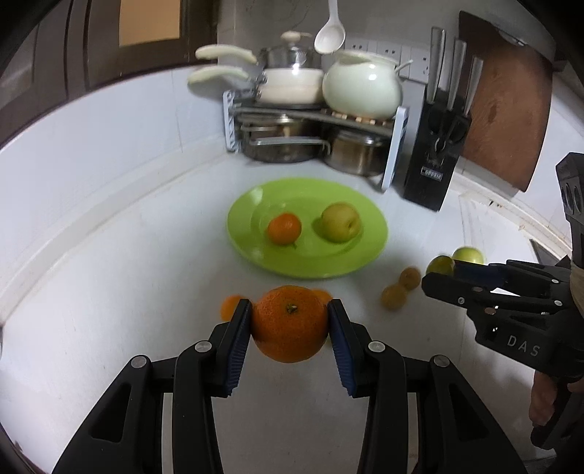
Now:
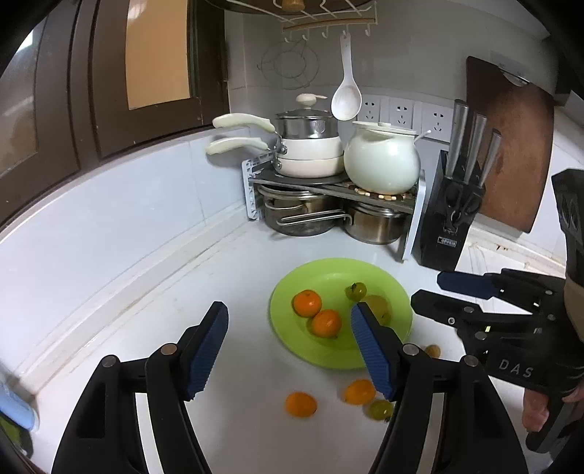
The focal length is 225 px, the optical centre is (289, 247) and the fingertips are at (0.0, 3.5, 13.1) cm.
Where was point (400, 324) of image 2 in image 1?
[372, 242]
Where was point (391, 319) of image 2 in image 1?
[361, 238]
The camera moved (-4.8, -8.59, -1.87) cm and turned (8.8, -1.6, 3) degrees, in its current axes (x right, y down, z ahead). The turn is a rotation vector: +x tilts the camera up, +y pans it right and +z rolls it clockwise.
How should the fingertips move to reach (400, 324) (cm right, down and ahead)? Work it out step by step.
In image 1: (372, 242)
Lens distortion: too large to triangulate
Depth by eye ≈ 29.1 cm
Right of the camera ≈ 16.4 cm
Down from the camera ≈ 11.5 cm
Offset = (right, down, depth) − fingertips = (16.4, 11.5, 29.1) − (0.0, 3.5, 13.1) = (16.4, 8.0, 16.0) cm
Between the fingers? no
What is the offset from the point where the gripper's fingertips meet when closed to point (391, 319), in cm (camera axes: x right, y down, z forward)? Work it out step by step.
In image 1: (361, 238)
Lens distortion: too large to triangulate
Depth by eye ≈ 30.5 cm
Right of the camera ≈ 15.5 cm
Down from the camera ≈ 11.0 cm
Offset = (right, down, depth) − fingertips = (15.5, 11.0, 30.5) − (0.0, 3.5, 13.1) = (15.5, 7.5, 17.4) cm
Between the fingers? no
